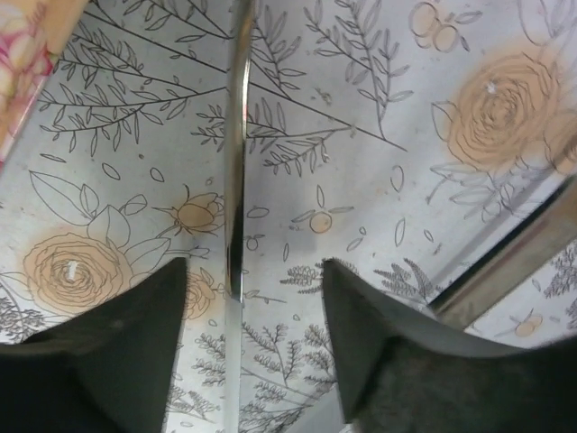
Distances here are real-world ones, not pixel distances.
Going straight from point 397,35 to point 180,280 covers 4.4 inches.
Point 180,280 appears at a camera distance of 5.7 inches.
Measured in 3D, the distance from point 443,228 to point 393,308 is 3.3 inches.
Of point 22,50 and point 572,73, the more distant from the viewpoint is point 572,73.
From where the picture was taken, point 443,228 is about 6.6 inches away.
